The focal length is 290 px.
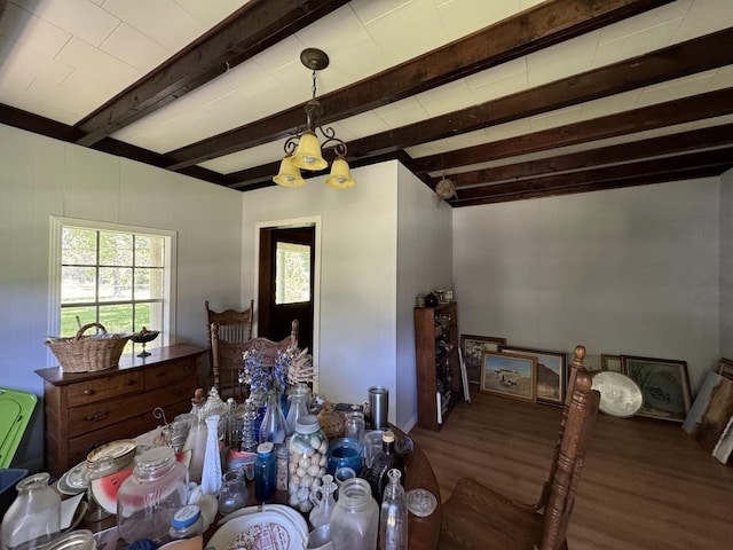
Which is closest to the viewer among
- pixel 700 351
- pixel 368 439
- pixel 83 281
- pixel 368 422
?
pixel 368 439

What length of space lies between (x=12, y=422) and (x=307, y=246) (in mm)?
3672

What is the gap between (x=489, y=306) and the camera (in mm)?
4277

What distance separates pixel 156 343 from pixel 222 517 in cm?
273

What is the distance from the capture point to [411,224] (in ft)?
10.0

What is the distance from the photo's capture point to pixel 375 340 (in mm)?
2791

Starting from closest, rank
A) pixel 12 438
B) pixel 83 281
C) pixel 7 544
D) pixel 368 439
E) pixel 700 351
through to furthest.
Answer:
pixel 7 544, pixel 368 439, pixel 12 438, pixel 83 281, pixel 700 351

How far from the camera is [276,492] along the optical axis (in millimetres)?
1038

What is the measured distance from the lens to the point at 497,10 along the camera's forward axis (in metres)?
1.34

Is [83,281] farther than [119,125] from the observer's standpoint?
Yes

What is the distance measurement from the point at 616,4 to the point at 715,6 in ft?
1.84

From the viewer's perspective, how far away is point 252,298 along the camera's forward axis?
3.73 metres

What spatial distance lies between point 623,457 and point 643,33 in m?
3.12

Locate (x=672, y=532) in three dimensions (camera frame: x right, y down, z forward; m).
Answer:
(1.88, 1.58, 1.81)

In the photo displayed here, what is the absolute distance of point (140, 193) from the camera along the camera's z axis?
2.85 metres

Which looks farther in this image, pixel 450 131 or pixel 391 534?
pixel 450 131

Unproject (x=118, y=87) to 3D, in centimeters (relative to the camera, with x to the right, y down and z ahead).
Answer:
(-163, -123, 194)

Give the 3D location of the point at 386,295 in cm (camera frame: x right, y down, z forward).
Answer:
(19, 19, 272)

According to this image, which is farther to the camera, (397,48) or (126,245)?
(126,245)

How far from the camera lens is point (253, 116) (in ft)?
7.45

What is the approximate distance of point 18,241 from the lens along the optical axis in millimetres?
2176

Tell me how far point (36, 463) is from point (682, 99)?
5335 mm

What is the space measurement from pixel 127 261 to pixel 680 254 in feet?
19.2
